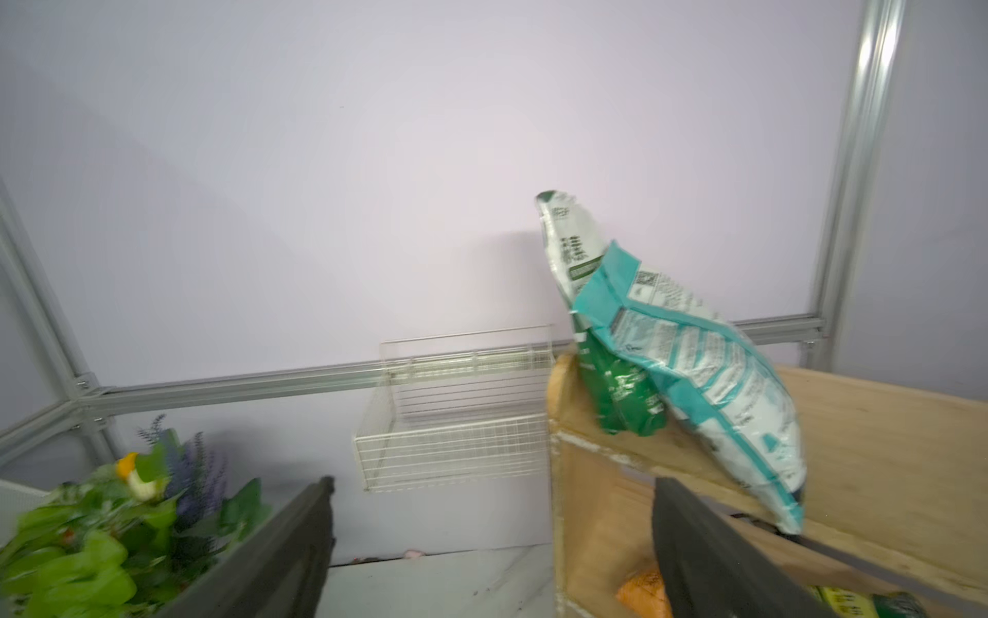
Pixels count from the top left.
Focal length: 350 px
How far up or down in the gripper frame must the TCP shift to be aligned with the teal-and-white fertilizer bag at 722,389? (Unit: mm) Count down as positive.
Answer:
64
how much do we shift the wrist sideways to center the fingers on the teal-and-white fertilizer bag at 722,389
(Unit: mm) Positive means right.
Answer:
154
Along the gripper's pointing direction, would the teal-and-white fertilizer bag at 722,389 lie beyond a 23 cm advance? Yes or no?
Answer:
No
